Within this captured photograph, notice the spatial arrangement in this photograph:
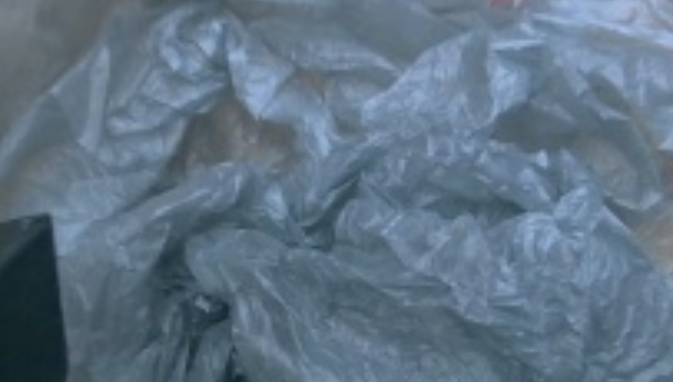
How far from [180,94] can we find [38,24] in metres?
0.032

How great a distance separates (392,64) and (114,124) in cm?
6.1

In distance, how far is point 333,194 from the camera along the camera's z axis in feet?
0.415

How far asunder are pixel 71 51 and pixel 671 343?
12.6 cm

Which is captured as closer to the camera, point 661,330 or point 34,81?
point 661,330

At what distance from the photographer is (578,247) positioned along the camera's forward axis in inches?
4.77

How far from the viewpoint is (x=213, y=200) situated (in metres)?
0.121

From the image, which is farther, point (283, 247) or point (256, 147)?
point (256, 147)

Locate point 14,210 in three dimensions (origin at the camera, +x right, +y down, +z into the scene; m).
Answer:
(-0.063, 0.004, 0.139)

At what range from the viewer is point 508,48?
148 mm

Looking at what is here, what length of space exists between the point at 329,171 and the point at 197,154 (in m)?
0.040

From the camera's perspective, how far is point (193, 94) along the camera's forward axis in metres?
0.159

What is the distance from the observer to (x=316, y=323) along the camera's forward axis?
0.353 ft

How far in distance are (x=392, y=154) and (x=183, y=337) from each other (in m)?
0.048

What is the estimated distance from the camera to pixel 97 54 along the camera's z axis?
15.0cm

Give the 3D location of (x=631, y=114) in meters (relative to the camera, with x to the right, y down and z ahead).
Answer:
(0.060, -0.016, 0.147)

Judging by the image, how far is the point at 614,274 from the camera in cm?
12.2

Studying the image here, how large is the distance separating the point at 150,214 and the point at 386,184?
4.0cm

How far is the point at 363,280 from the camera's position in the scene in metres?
0.113

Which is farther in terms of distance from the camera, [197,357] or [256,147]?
[256,147]

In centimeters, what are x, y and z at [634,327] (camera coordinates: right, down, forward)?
(5.0, 2.3, 12.1)
